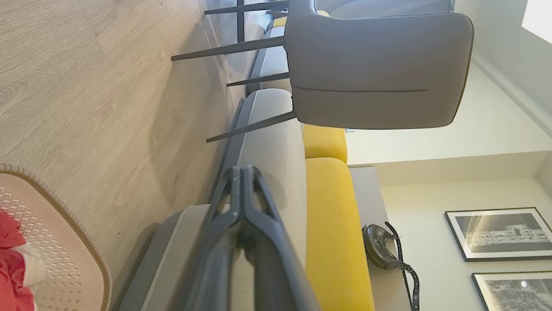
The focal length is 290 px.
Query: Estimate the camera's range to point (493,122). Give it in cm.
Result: 276.6cm
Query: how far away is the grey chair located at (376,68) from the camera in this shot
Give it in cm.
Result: 94.6cm
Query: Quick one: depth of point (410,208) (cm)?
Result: 262.4cm
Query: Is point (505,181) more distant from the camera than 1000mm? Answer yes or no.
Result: yes
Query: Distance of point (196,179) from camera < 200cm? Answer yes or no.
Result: yes
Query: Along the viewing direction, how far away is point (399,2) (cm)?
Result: 325.4cm
